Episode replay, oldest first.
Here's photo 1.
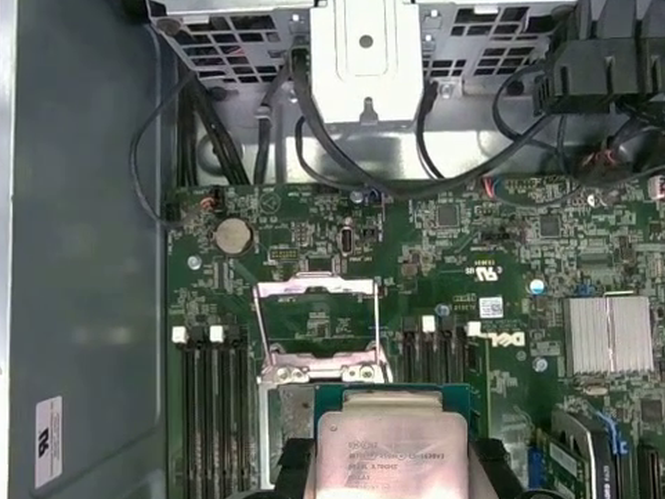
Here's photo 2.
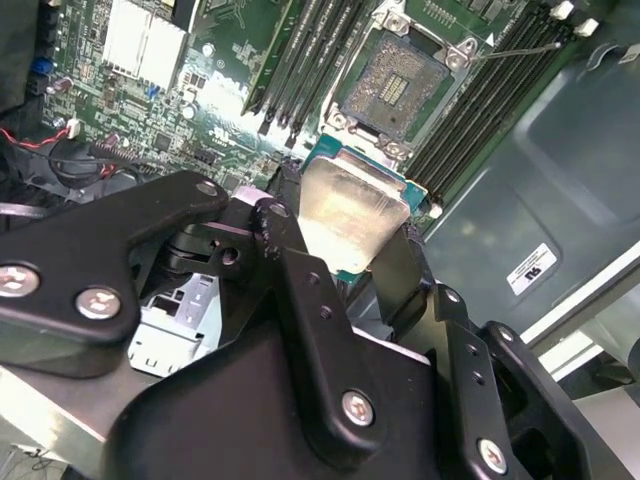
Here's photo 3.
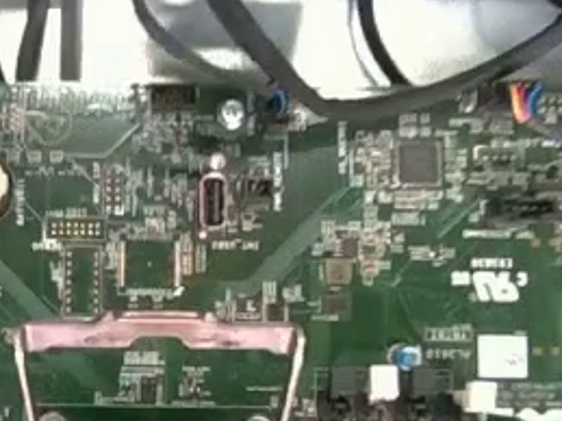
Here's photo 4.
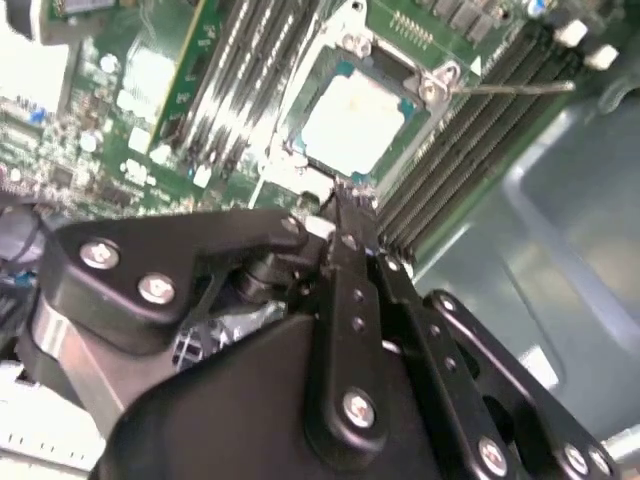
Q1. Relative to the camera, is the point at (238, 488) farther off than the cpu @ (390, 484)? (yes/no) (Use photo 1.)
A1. Yes.

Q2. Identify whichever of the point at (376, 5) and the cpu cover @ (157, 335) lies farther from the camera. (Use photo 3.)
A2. The point at (376, 5).

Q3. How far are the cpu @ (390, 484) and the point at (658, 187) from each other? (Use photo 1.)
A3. 246 mm.

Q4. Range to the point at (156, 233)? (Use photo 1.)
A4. 314 mm.

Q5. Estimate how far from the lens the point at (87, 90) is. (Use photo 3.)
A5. 239 mm.

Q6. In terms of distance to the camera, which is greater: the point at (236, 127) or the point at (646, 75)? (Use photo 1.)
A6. The point at (236, 127).

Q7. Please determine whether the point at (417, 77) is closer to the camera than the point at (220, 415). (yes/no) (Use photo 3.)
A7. No.

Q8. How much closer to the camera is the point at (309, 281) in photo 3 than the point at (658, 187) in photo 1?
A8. 58 mm.

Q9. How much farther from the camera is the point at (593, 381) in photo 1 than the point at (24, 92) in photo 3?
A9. 62 mm.

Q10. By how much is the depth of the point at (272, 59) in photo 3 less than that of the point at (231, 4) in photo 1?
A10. 38 mm.

